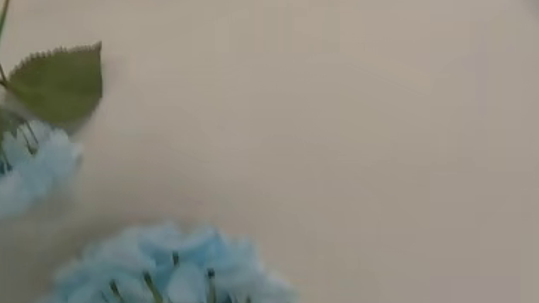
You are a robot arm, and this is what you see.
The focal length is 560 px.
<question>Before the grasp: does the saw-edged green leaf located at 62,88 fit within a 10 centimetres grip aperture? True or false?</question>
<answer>true</answer>
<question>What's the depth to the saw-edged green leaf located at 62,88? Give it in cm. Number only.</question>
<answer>49.8</answer>
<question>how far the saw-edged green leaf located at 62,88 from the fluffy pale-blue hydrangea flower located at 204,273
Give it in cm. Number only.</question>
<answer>24.3</answer>
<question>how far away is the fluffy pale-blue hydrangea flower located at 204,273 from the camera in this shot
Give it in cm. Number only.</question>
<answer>33.8</answer>
